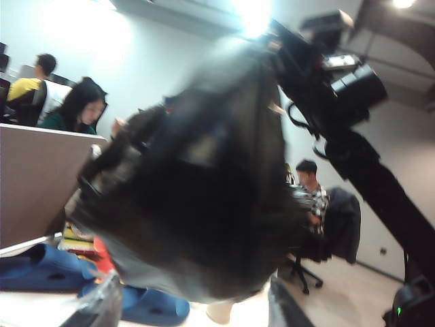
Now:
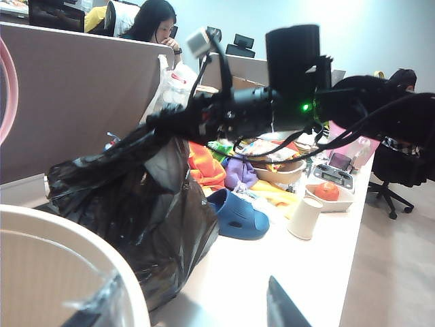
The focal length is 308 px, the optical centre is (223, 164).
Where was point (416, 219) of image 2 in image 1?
[326, 294]
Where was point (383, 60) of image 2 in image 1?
[291, 149]
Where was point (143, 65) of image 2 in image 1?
[76, 154]
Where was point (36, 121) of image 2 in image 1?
out of view
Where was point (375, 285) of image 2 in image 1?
out of view
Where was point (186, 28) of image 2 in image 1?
[116, 105]
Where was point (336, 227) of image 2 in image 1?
[250, 308]
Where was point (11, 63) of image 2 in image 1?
out of view
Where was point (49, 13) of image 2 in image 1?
out of view
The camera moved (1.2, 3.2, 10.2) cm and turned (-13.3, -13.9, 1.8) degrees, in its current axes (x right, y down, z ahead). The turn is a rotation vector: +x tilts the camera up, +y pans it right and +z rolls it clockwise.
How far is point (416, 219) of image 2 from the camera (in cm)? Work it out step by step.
Match in image 1: (326, 294)
Lens distortion: small
Corrected for the turn = (326, 294) rotated by (13.3, 13.9, -1.8) degrees = (411, 221)
Disparity in x = 411 − 416 = -5 px, too small to triangulate
Depth by eye ≈ 303.5 cm
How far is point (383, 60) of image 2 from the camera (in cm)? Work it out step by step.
Match in image 1: (291, 149)
Lens distortion: small
Corrected for the turn = (291, 149) rotated by (13.3, 13.9, -1.8) degrees = (379, 66)
Disparity in y = 66 − 60 = 6 px, too small to triangulate
Depth by eye ≈ 417.6 cm
